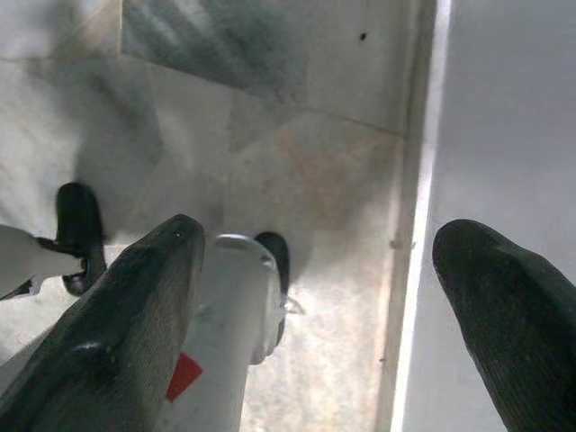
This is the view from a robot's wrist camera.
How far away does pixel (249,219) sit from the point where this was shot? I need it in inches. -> 24.1 inches
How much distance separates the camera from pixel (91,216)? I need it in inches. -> 24.0 inches
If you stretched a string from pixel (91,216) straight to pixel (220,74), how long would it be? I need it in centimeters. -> 31.8 centimeters
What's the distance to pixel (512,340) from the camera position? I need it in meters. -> 0.069 meters
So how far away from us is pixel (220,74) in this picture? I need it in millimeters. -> 595 millimeters
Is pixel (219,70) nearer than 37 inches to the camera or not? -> yes
